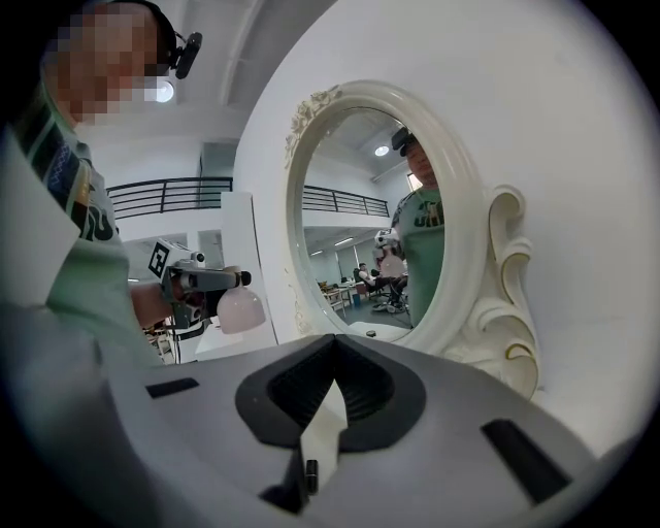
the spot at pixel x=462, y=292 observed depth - 0.16 m.
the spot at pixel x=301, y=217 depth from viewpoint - 0.55 m.
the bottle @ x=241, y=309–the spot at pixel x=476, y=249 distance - 0.32 m.
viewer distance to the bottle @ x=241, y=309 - 0.22 m.
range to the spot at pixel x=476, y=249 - 0.14 m.
